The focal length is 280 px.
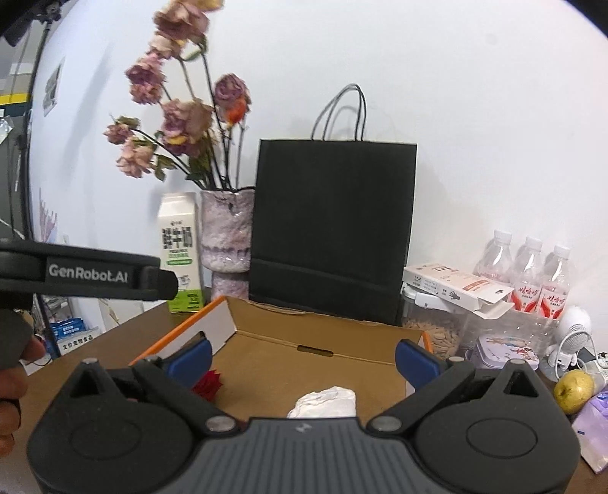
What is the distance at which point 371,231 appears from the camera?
0.381 metres

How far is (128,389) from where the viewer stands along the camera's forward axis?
7.3 cm

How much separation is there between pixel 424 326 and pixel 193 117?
1.548 ft

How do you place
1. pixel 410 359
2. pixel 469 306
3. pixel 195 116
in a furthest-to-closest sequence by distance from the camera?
pixel 195 116, pixel 469 306, pixel 410 359

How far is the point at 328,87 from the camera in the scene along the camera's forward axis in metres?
0.443

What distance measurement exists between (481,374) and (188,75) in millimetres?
805

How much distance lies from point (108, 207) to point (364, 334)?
0.993 m

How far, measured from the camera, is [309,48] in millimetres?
426

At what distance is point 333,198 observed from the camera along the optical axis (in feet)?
1.298

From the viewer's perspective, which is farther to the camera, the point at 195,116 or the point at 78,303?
the point at 78,303

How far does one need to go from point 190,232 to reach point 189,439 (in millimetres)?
497

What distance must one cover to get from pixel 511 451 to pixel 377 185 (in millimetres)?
361

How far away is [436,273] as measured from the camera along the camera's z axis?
39.2 cm

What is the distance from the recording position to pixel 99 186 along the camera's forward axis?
848 mm

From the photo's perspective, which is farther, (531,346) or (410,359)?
(531,346)

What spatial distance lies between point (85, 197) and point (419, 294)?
1.290 m

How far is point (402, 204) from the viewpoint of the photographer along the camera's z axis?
34.7 cm

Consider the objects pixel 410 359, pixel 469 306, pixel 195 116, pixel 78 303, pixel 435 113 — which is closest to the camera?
pixel 410 359

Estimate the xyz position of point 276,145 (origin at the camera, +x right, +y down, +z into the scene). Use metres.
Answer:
(-0.044, -0.203, 0.413)

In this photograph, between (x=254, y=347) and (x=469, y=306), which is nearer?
(x=469, y=306)

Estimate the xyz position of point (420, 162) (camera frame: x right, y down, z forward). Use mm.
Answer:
(196, -189, 424)

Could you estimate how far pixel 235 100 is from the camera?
0.332 m

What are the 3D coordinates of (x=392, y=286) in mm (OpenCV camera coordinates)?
(124, 17, 386)
